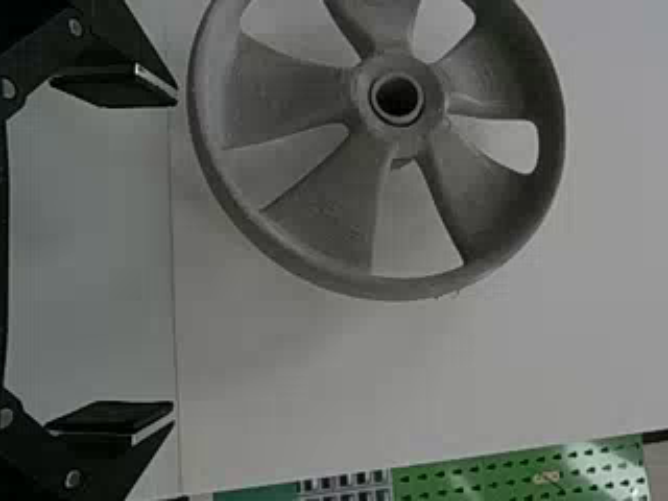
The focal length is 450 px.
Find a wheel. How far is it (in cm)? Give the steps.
Location: (261, 94)
Opposite edges: (197, 150), (564, 150)
Size in pixels = 564 − 197 = 367 px
Real size ≈ 27.6 cm
Depth = focal length × real size / size in pixels = 450 × 27.6 / 367 = 33.8 cm
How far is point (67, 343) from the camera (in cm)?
38.1
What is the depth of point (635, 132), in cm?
46.6
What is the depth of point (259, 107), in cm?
32.6
